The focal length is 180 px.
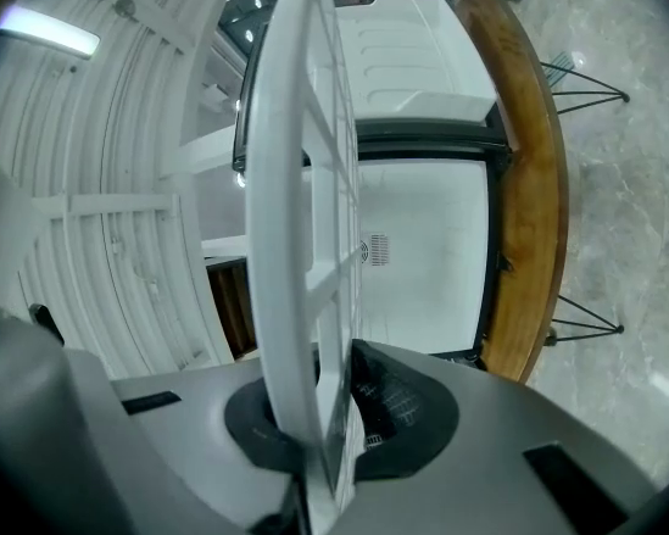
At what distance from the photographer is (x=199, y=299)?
1676mm

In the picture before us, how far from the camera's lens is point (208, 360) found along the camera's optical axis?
175.8 cm

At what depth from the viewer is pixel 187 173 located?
4.681 feet

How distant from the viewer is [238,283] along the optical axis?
7.515ft

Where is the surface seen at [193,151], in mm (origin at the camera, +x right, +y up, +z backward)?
(-1290, 1000, -1242)

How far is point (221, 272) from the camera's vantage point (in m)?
2.07

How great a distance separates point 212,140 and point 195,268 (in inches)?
47.90

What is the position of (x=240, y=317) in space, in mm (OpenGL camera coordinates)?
(-1257, -684, -2328)

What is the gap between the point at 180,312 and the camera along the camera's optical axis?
1.66 meters

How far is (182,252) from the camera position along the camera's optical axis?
1.49 metres

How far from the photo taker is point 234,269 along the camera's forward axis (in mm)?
2249

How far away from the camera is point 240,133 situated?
0.26m

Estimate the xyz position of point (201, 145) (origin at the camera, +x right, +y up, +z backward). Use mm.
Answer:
(-1176, 1024, -1210)

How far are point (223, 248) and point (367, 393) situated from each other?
206.3 cm

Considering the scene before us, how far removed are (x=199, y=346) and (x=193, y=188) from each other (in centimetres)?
171.9
